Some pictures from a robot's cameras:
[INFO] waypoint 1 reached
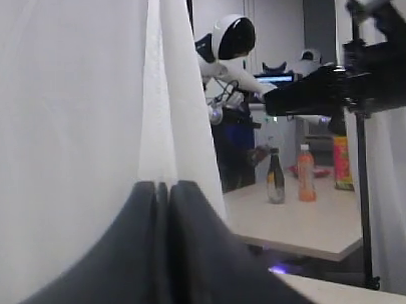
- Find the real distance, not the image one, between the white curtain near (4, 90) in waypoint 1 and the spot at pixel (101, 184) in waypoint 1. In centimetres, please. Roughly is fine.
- Just about 29 cm.
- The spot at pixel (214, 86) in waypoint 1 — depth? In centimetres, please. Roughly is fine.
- The depth is 251 cm.
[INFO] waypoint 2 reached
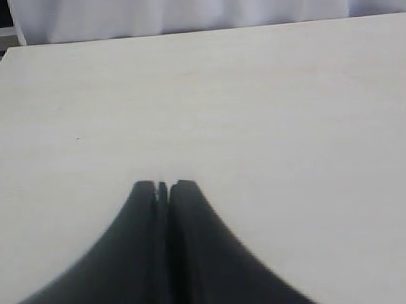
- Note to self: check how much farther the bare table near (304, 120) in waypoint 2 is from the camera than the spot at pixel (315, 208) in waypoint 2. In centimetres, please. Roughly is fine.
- The bare table near (304, 120) in waypoint 2 is farther by 9 cm.
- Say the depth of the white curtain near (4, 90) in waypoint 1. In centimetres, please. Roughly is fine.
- Maybe 85 cm.
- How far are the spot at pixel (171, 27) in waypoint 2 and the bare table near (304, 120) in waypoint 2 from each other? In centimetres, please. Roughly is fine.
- 26 cm or so.
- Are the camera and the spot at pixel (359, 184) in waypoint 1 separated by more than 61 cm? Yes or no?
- Yes.
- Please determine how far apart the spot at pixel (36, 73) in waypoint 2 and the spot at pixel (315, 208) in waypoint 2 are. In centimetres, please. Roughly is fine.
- Roughly 38 cm in a straight line.
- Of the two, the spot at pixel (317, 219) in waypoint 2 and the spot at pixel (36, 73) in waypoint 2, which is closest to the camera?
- The spot at pixel (317, 219) in waypoint 2 is the nearer one.
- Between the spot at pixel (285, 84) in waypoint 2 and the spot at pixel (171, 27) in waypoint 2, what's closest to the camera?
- The spot at pixel (285, 84) in waypoint 2 sits closer.
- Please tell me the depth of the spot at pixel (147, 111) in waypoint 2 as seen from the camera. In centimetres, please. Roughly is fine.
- Close to 51 cm.
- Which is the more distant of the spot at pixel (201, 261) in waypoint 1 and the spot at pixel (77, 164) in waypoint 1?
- The spot at pixel (77, 164) in waypoint 1 is more distant.
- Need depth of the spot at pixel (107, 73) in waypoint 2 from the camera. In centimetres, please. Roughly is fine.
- I'd say 58 cm.
